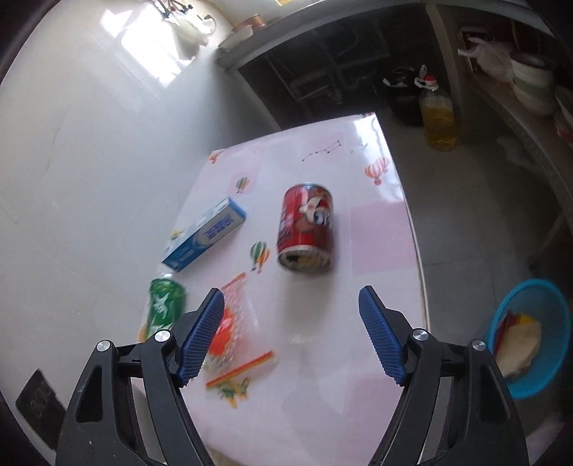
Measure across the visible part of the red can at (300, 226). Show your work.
Real span ≈ 5.8 cm
Endpoints: (279, 225), (332, 229)
Apparent span = √((332 − 279)² + (229 − 225)²) = 53 px
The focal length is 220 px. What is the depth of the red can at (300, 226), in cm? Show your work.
Depth = focal length × real span / apparent span = 220 × 5.8 / 53 = 24.1 cm
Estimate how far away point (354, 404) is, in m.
0.15
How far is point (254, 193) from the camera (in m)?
0.41
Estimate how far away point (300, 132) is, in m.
0.45
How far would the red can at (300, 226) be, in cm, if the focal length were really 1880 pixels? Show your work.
Depth = focal length × real span / apparent span = 1880 × 5.8 / 53 = 205.7 cm
